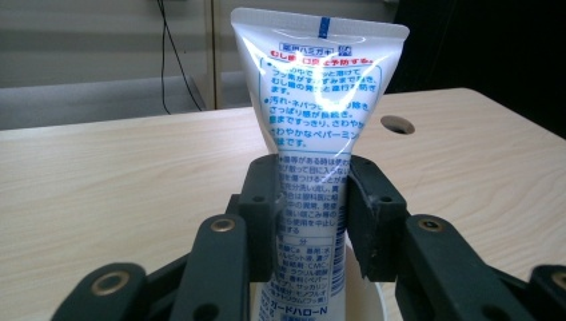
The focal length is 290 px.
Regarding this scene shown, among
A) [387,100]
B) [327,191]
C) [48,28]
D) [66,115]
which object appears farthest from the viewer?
[66,115]

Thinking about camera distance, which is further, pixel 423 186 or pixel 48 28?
pixel 48 28

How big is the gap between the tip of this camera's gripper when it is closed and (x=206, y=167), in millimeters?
206

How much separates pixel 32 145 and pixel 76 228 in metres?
0.131

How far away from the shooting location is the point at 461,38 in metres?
1.188

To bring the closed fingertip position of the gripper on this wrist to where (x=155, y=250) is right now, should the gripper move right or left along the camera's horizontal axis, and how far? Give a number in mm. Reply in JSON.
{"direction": "left", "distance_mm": 108}

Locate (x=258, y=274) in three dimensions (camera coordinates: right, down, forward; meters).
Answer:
(-0.006, 0.030, 0.075)

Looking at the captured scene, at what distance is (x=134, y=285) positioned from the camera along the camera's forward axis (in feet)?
0.177

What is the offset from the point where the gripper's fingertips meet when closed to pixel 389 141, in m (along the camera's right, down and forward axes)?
(0.131, -0.032, 0.269)

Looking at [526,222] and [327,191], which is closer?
[327,191]

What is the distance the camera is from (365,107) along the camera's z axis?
9.0 centimetres

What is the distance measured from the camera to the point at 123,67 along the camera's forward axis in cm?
118.1

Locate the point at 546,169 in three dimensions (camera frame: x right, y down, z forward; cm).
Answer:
(34.7, 1.2, 37.6)

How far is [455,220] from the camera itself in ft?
0.935

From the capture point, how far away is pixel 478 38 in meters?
1.126

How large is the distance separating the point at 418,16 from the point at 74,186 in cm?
151.9

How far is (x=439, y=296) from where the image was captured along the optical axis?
0.168 ft

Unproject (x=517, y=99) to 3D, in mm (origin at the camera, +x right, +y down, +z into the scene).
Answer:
(845, -216, 1027)

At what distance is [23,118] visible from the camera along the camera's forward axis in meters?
1.117

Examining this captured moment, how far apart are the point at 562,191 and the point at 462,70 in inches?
41.36

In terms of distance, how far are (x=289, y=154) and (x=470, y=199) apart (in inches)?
12.03

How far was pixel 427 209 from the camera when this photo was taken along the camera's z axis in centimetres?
29.2

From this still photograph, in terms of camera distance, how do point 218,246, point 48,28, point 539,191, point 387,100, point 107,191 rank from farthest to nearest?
1. point 48,28
2. point 387,100
3. point 539,191
4. point 107,191
5. point 218,246

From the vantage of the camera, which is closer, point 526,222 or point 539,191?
point 526,222

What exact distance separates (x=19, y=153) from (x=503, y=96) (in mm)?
1363

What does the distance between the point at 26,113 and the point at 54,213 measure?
121.3 cm

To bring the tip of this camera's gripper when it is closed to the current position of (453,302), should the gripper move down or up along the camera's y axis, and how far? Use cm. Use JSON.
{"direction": "down", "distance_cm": 1.7}
